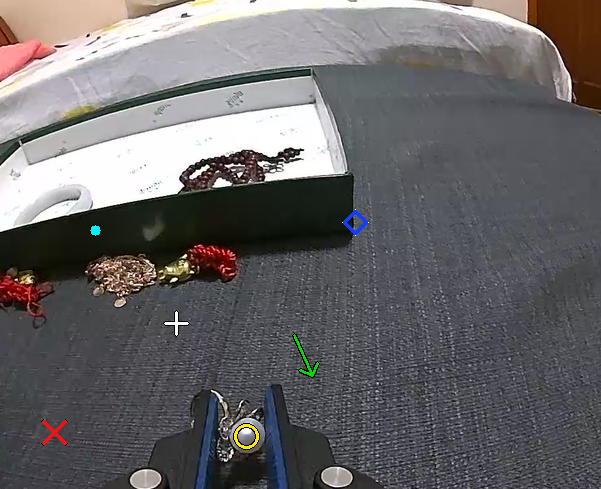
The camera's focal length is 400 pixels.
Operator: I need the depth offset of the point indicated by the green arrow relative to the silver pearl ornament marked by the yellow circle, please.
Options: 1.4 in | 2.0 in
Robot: 1.4 in
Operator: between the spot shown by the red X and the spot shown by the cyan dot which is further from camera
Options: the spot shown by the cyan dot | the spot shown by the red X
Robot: the spot shown by the cyan dot
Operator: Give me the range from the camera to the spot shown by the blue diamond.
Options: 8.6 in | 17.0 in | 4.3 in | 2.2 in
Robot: 8.6 in
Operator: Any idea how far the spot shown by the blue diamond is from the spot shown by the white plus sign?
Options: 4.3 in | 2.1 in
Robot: 4.3 in
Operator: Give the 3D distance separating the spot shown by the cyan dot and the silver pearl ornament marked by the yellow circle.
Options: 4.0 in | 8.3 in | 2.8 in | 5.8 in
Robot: 5.8 in
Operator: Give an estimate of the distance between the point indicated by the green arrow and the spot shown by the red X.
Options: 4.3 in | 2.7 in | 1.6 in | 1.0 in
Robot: 4.3 in
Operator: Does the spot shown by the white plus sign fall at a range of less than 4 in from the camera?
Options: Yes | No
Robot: No
